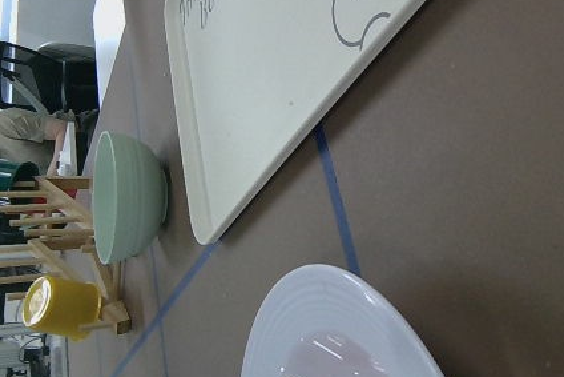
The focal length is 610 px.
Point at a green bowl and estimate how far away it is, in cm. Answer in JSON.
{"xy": [131, 183], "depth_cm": 58.0}
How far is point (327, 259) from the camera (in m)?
0.336
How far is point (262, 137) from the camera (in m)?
0.414
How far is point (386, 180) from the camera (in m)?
0.290
